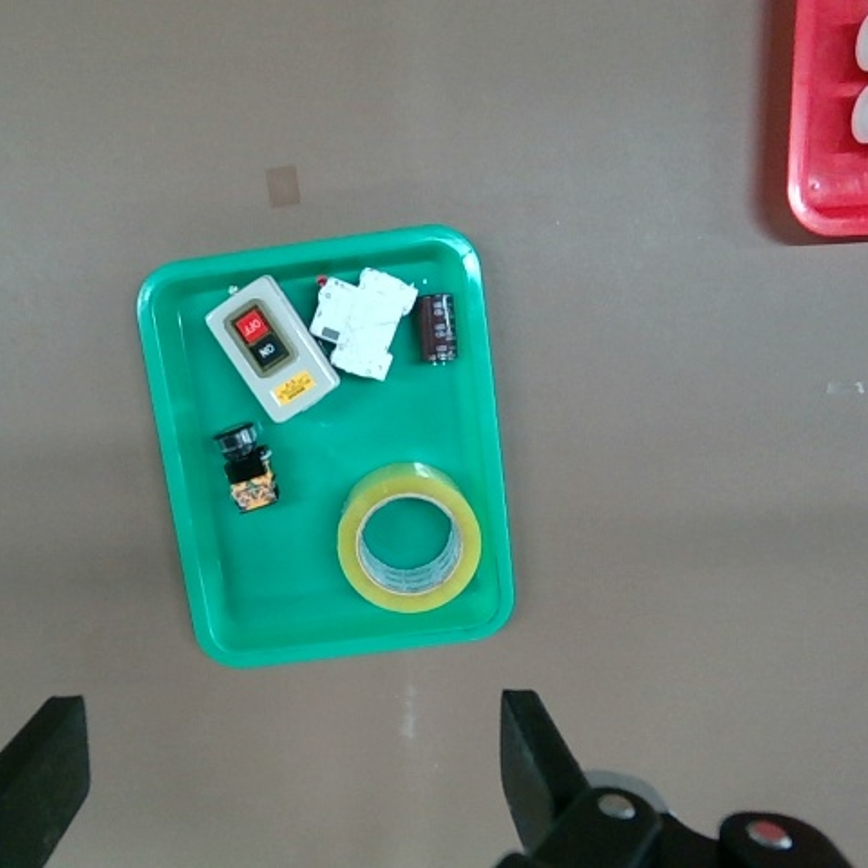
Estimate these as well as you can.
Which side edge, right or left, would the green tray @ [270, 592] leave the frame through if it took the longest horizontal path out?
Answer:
right
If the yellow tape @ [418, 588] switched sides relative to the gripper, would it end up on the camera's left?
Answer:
yes
